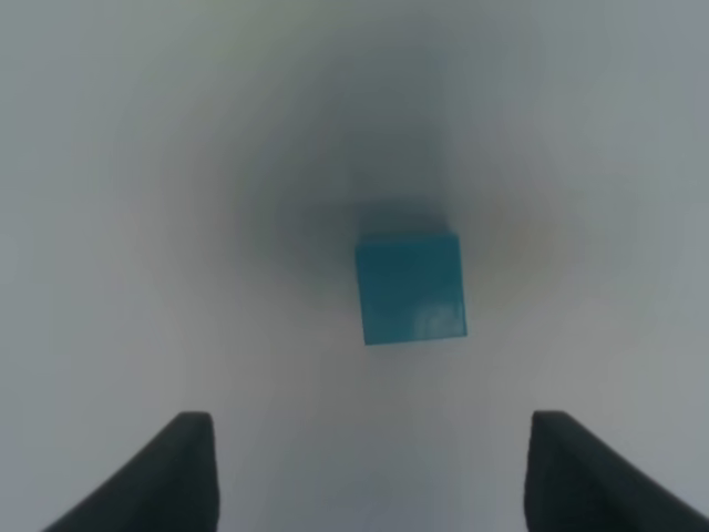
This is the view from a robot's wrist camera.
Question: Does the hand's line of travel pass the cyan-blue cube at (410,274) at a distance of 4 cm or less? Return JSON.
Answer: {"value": true}

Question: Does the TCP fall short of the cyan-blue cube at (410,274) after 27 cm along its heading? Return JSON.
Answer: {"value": false}

